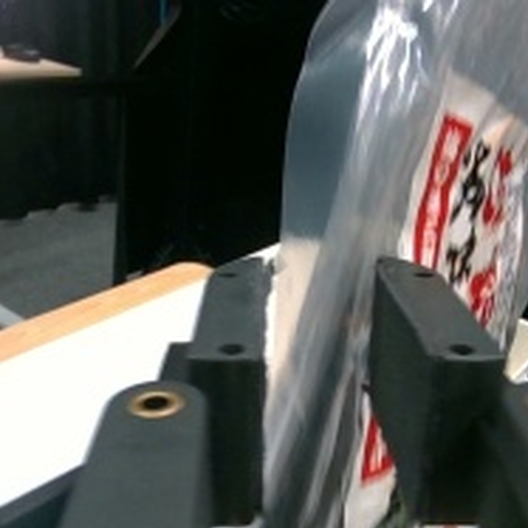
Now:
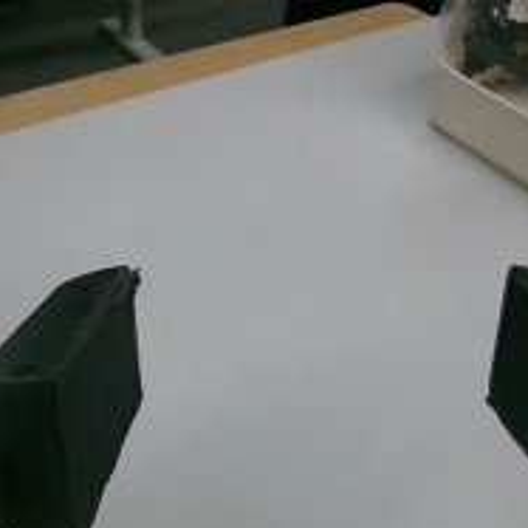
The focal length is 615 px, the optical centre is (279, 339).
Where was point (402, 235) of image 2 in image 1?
hidden
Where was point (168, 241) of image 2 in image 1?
out of view
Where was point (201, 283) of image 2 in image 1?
out of view
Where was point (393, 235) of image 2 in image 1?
hidden
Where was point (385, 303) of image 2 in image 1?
out of view
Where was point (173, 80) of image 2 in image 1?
out of view
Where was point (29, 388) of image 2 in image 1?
on the gripper
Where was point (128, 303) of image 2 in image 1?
on the gripper
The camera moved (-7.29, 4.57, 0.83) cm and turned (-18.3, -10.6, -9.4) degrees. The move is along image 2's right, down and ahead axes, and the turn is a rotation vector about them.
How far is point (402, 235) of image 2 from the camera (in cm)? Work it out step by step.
Same point in image 1: hidden, so can't triangulate
Depth ~ 38.8 cm
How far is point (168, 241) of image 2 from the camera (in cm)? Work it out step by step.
Same point in image 1: out of view, so can't triangulate
Depth ~ 35.5 cm
